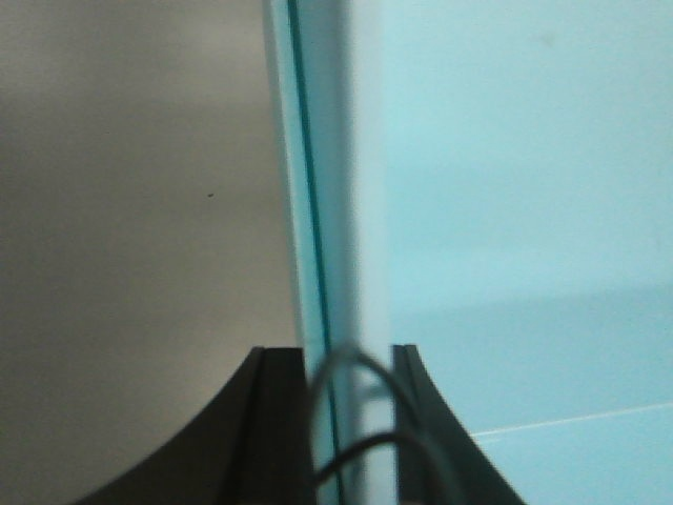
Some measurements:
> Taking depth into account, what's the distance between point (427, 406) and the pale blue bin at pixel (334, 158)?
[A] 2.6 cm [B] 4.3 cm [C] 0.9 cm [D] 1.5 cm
B
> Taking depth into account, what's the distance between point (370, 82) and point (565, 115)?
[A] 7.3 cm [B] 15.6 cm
B
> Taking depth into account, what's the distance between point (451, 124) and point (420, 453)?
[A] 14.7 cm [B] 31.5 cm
A
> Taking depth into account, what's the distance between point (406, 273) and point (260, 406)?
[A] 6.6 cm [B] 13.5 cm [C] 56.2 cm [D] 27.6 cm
B
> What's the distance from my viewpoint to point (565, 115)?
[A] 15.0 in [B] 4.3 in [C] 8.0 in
C
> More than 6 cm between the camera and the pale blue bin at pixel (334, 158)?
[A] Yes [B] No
A
